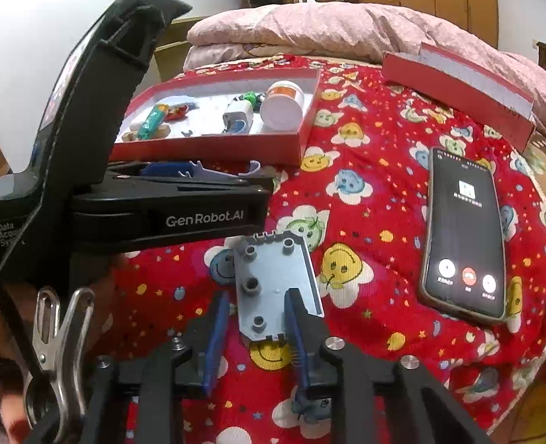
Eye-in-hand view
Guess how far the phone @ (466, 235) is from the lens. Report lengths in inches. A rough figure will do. 6 inches.
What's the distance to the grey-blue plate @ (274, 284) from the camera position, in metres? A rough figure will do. 0.14 metres.
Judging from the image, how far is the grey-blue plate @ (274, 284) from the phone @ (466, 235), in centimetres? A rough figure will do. 15 centimetres.
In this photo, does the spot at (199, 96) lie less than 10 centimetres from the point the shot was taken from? No.
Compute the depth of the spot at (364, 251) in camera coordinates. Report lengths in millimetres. 142 millimetres.
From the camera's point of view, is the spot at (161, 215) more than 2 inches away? Yes.
